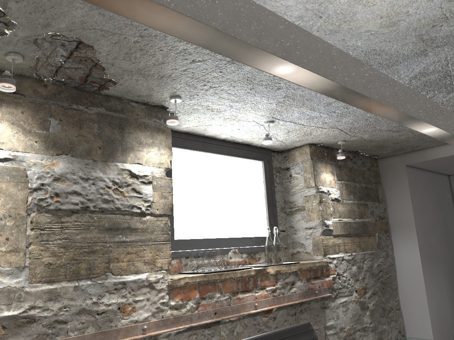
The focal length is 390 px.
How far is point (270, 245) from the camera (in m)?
3.091
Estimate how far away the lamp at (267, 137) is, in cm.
299.6
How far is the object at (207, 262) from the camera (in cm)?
272.5
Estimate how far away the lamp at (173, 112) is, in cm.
240.7
